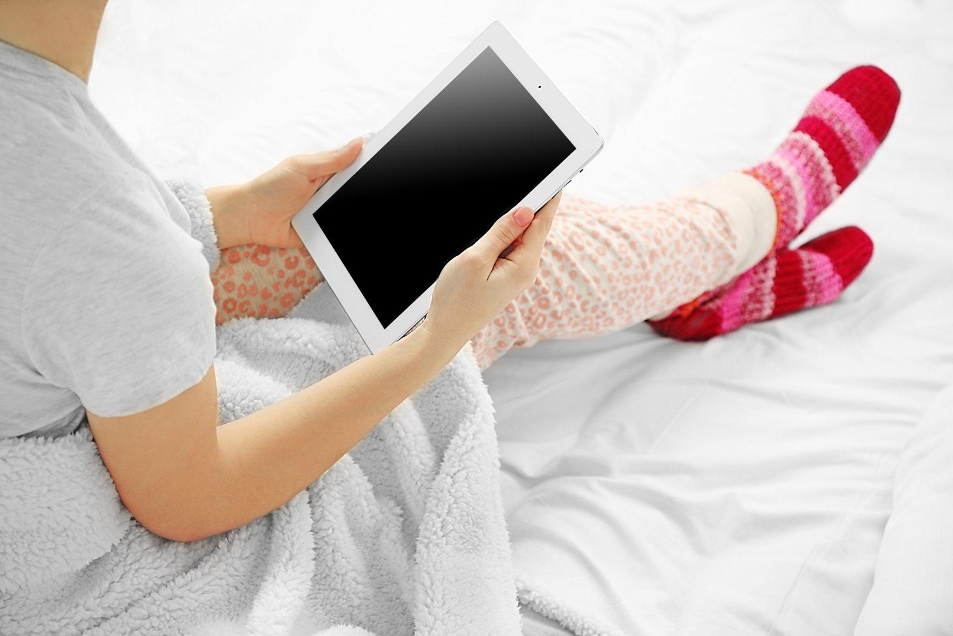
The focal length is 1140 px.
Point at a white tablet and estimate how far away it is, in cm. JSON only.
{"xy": [441, 182], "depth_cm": 84.8}
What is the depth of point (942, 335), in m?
1.00
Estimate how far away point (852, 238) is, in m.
1.10
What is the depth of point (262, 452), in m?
0.73
